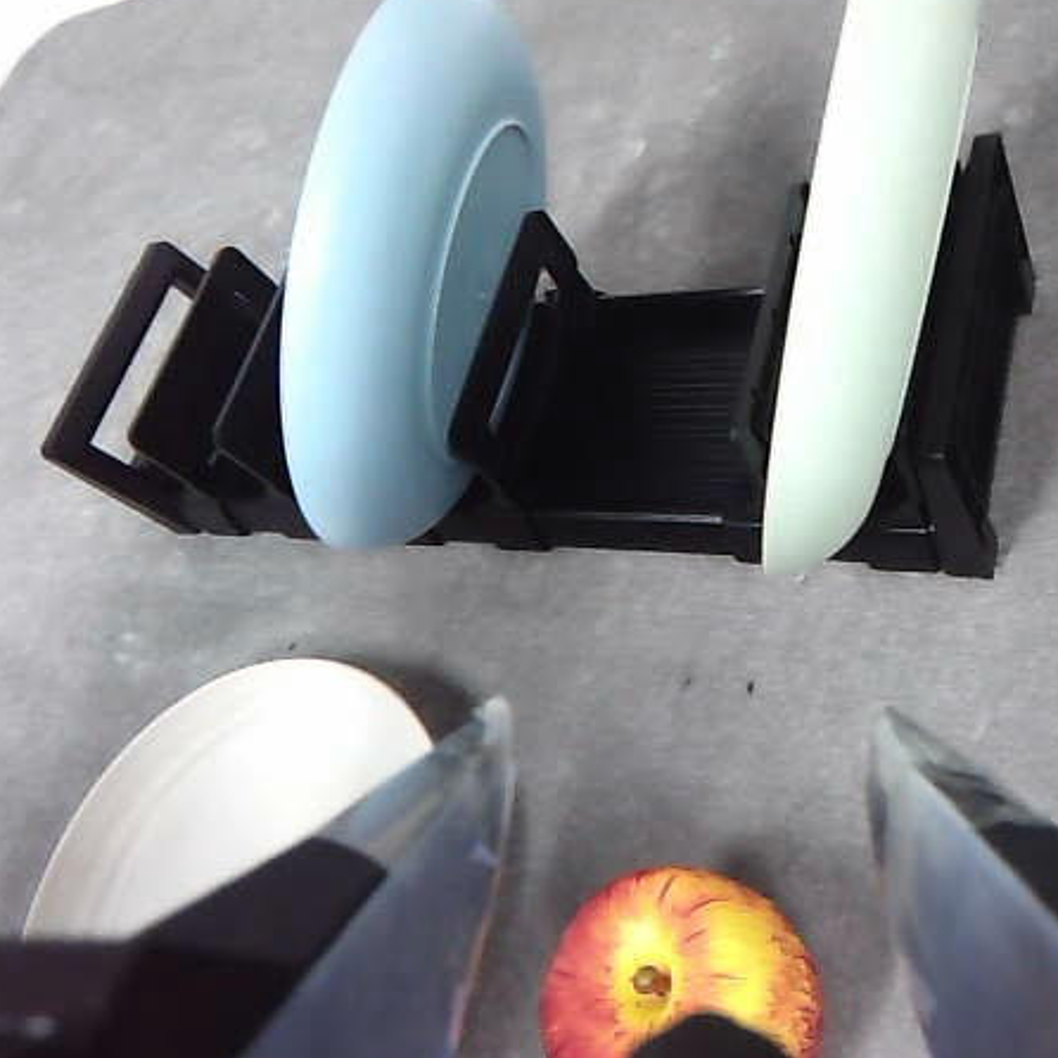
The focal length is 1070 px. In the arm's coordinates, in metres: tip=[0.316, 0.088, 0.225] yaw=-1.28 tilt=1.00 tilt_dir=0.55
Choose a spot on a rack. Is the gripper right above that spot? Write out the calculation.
Rack: pixel (627, 418)
Where the gripper would land: (963, 1017)
Gap right in the image ≈ -0.105 m
Gap up in the image ≈ 0.230 m
Image right, in the arm's axes = (cos(yaw), sin(yaw)) = (cos(-1.28), sin(-1.28)) = (0.287, -0.958)
Image up, in the arm's axes = (-sin(yaw), cos(yaw)) = (0.958, 0.287)
Move = gap right * image right + gap up * image up = -0.105 * (0.287, -0.958) + 0.230 * (0.958, 0.287) = (0.190, 0.167) m
New position = tip + move = (0.316, 0.088) + (0.190, 0.167) = (0.506, 0.255) m
Length of the move = sqrt(0.190^2 + 0.167^2) = 0.253 m
Lined up (within 0.02 m)? 0.253 >= 0.02, so no
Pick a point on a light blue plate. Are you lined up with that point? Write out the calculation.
Light blue plate: pixel (402, 288)
Where the gripper would land: (963, 1017)
Gap right in the image ≈ -0.109 m
Gap up in the image ≈ 0.170 m
Image right, in the arm's axes = (cos(yaw), sin(yaw)) = (cos(-1.28), sin(-1.28)) = (0.287, -0.958)
Image up, in the arm's axes = (-sin(yaw), cos(yaw)) = (0.958, 0.287)
Move = gap right * image right + gap up * image up = -0.109 * (0.287, -0.958) + 0.170 * (0.958, 0.287) = (0.132, 0.153) m
New position = tip + move = (0.316, 0.088) + (0.132, 0.153) = (0.448, 0.241) m
Length of the move = sqrt(0.132^2 + 0.153^2) = 0.202 m
Lined up (within 0.02 m)? 0.202 >= 0.02, so no
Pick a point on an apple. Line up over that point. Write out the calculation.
Apple: pixel (677, 980)
Where the gripper would land: (963, 1017)
Gap right in the image ≈ -0.064 m
Gap up in the image ≈ 0.003 m
Image right, in the arm's axes = (cos(yaw), sin(yaw)) = (cos(-1.28), sin(-1.28)) = (0.287, -0.958)
Image up, in the arm's axes = (-sin(yaw), cos(yaw)) = (0.958, 0.287)
Move = gap right * image right + gap up * image up = -0.064 * (0.287, -0.958) + 0.003 * (0.958, 0.287) = (-0.015, 0.062) m
New position = tip + move = (0.316, 0.088) + (-0.015, 0.062) = (0.301, 0.150) m
Length of the move = sqrt((-0.015)^2 + 0.062^2) = 0.064 m
Lined up before moving (within 0.02 m)? 0.064 >= 0.02, so no
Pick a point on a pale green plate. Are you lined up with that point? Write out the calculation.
Pale green plate: pixel (874, 250)
Where the gripper would land: (963, 1017)
Gap right in the image ≈ 0.024 m (measured parallel to the ground, though from here the point appears left of the landing spot)
Gap up in the image ≈ 0.120 m
Image right, in the arm's axes = (cos(yaw), sin(yaw)) = (cos(-1.28), sin(-1.28)) = (0.287, -0.958)
Image up, in the arm's axes = (-sin(yaw), cos(yaw)) = (0.958, 0.287)
Move = gap right * image right + gap up * image up = 0.024 * (0.287, -0.958) + 0.120 * (0.958, 0.287) = (0.122, 0.011) m
New position = tip + move = (0.316, 0.088) + (0.122, 0.011) = (0.438, 0.099) m
Length of the move = sqrt(0.122^2 + 0.011^2) = 0.122 m
Lined up (within 0.02 m)? 0.122 >= 0.02, so no
